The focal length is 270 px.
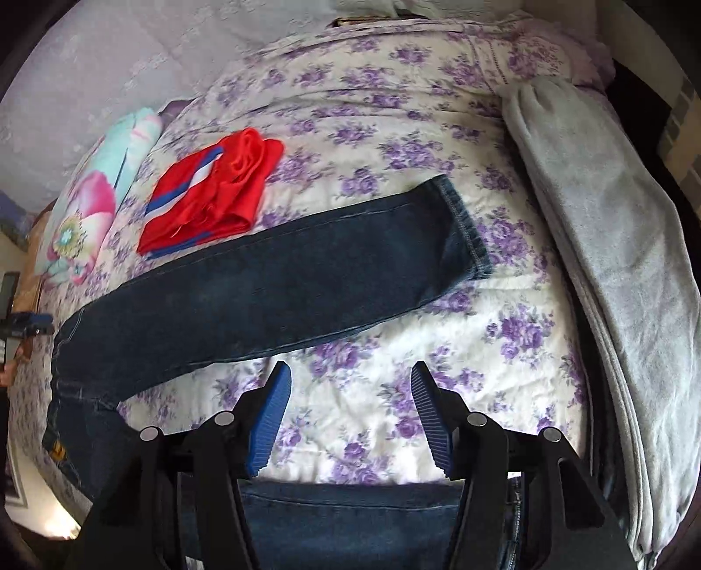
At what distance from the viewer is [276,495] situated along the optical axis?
17.1 centimetres

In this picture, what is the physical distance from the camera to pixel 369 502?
0.524ft

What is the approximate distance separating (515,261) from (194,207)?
1.173ft

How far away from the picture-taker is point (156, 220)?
291 mm

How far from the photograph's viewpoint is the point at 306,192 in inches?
11.29

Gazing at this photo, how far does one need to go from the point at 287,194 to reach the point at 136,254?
0.267 metres

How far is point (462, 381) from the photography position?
0.187m

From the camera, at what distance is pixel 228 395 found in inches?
8.37

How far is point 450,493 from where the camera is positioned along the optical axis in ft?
0.496

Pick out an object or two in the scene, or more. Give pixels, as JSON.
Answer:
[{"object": "grey blanket", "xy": [604, 246]}]

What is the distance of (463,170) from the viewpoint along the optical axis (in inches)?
10.53

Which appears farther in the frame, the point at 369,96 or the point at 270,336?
the point at 369,96

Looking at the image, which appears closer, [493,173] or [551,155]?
[551,155]

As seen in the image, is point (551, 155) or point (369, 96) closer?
point (551, 155)

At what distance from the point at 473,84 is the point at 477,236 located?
29.8 centimetres

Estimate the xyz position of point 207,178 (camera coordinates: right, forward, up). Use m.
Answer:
(-0.180, 0.277, 0.149)

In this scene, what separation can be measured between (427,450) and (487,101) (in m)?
0.449

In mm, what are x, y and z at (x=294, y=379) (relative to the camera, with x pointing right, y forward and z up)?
(-47, 210, -66)
